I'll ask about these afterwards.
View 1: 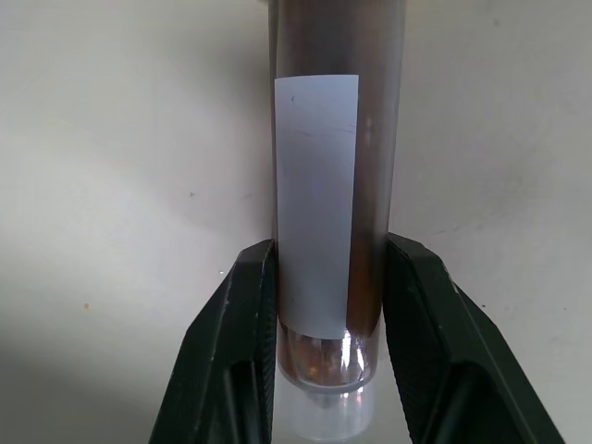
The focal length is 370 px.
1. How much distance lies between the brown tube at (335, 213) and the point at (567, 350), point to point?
Approx. 10.2 centimeters
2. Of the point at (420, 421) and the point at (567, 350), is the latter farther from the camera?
Yep
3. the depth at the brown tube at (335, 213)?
Approx. 7.4 centimeters
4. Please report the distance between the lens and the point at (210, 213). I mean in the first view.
Approx. 11.2 centimeters
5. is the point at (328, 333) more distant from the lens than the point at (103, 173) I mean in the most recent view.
Nope
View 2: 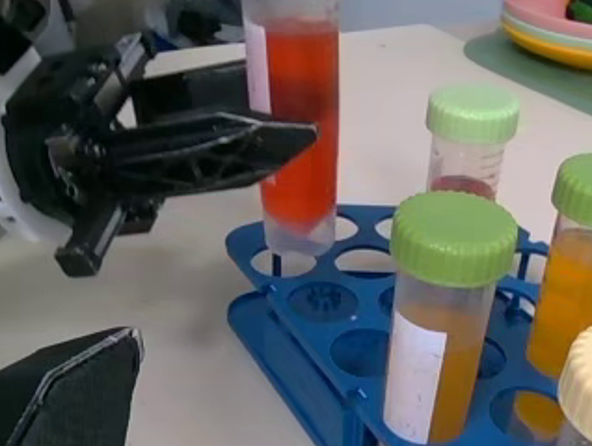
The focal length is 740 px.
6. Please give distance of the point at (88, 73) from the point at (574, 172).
Approx. 17.2 centimeters
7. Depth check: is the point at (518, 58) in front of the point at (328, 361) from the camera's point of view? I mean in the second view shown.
Nope
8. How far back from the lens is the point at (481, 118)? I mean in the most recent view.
Approx. 27.2 centimeters
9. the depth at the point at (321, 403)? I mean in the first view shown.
Approx. 9.3 centimeters
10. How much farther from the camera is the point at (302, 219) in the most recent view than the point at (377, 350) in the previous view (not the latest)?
19.1 centimeters
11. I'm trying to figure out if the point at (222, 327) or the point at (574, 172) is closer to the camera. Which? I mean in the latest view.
The point at (574, 172)
